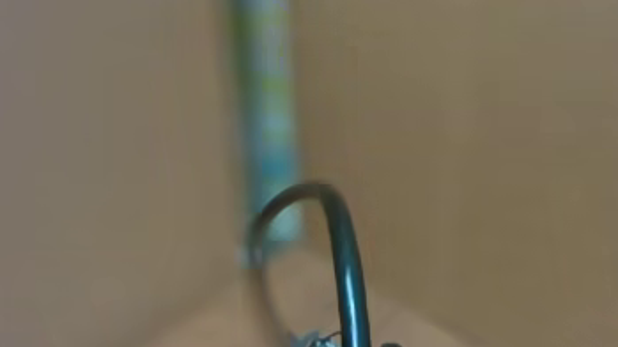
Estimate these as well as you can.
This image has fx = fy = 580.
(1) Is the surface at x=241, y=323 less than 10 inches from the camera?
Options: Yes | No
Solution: No
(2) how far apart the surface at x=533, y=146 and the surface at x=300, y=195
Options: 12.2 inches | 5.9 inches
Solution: 12.2 inches
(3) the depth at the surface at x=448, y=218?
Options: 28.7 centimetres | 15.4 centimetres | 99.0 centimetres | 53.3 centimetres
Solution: 53.3 centimetres
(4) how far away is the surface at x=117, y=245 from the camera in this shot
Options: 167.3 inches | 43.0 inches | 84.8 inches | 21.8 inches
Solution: 21.8 inches
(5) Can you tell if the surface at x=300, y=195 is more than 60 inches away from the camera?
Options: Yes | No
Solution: No
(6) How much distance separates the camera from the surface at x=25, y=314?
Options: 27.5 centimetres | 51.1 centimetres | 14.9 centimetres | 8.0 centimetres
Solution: 51.1 centimetres
